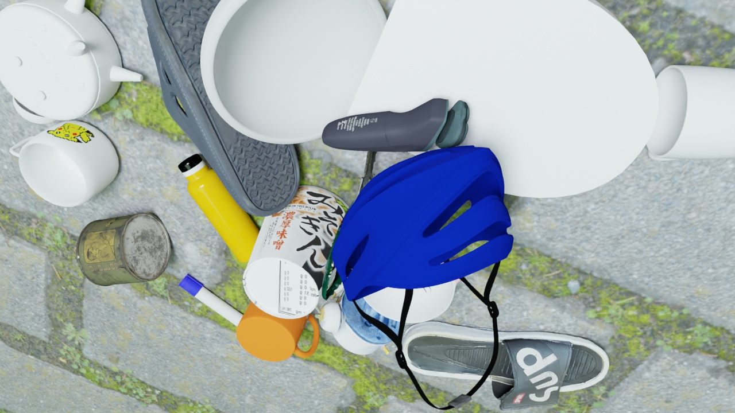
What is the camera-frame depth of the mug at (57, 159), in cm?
64.6
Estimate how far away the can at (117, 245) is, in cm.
69.2
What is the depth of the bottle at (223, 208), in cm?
65.2
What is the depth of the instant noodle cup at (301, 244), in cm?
61.6
